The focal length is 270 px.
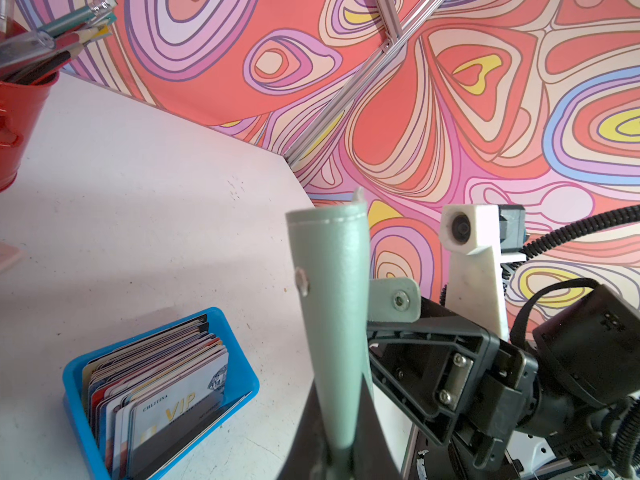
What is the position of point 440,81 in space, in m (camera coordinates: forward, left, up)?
(0.687, -0.321, 0.395)

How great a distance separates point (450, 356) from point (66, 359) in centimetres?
28.4

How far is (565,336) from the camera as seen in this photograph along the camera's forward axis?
0.178m

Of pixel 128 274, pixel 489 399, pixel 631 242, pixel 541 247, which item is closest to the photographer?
pixel 489 399

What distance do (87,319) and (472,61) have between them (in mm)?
861

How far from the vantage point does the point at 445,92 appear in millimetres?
681

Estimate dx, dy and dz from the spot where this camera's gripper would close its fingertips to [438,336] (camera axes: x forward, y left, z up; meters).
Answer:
(0.052, -0.061, -0.001)

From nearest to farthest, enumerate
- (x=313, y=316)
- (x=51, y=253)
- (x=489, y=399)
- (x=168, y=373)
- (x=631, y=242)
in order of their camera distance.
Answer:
(x=313, y=316), (x=489, y=399), (x=168, y=373), (x=51, y=253), (x=631, y=242)

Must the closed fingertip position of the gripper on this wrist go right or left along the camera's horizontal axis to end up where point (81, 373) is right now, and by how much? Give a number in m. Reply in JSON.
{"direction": "left", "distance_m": 0.167}

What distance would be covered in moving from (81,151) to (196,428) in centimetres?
32.7

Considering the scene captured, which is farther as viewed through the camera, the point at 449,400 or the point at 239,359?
the point at 239,359

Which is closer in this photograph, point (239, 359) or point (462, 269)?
point (462, 269)

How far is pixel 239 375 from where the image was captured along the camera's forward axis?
28.4 centimetres

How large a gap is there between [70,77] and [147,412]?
1.474 ft

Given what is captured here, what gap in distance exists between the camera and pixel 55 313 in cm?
23.6

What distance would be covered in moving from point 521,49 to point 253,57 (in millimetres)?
619

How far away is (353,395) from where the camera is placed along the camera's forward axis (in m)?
0.064

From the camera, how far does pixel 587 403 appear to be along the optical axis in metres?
0.173

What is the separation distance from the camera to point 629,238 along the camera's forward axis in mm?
518

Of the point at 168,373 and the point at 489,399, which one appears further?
the point at 168,373

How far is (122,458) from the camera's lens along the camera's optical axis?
19.9 cm

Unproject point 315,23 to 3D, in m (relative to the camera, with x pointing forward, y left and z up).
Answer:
(0.588, 0.010, 0.447)

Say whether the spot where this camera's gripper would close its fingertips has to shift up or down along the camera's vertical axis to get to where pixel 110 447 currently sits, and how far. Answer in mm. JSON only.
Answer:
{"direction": "down", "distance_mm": 83}

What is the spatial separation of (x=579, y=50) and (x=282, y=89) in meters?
0.678

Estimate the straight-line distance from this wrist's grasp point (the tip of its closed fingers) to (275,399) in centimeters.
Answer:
27.8

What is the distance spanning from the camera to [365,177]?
2.612ft

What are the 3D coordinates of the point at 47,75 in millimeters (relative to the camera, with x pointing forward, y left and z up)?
(219, 210, 118)
